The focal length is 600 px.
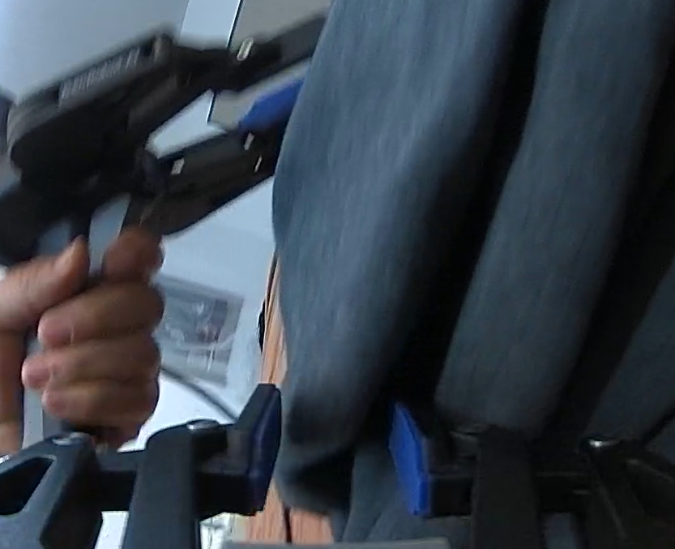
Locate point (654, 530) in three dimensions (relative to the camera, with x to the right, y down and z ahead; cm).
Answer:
(3.9, 3.2, 6.2)

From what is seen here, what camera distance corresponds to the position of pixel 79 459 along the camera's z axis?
7.9 cm

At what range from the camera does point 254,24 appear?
304.7cm

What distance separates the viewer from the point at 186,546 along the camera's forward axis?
65mm

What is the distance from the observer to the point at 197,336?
107.99 inches

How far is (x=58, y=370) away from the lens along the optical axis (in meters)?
0.199

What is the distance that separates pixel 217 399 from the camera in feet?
7.957

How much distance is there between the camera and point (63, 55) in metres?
2.516

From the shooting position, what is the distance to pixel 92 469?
0.081 meters

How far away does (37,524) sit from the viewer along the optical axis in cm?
6.5
